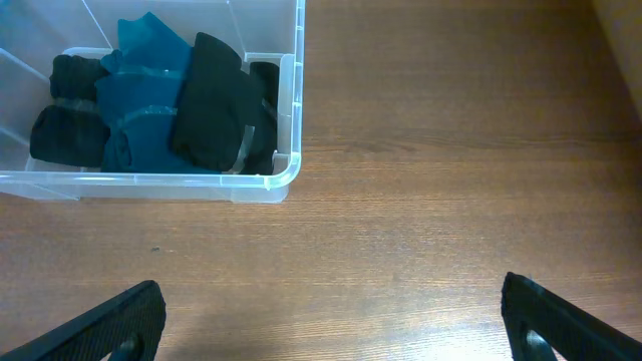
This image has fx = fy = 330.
Does the spot at column 346, row 168 lie beyond 70 cm of the camera? Reply YES or NO.
Answer:
NO.
How far off is the spot at column 416, row 40 from the spot at column 134, row 189? Measure in cm. Tell me briefly.
Answer:
~48.2 cm
does the spot at column 418, row 160 exceed 30 cm in distance from the camera
Reply YES or NO.
Answer:
YES.
How far into the scene is the spot at column 416, row 40, counting from the camera? Measure in cm. Tell me briefly.
Answer:
It's 54.5 cm away.
Depth-wise, which is further back, the spot at column 134, row 189 or the spot at column 585, row 102? Tell me briefly.
Answer:
Looks like the spot at column 585, row 102.
Judging from the image, how far is the spot at column 585, row 102 from the spot at column 567, row 151? Measure in cm. Tell me briefly.
Answer:
I get 10.3 cm.
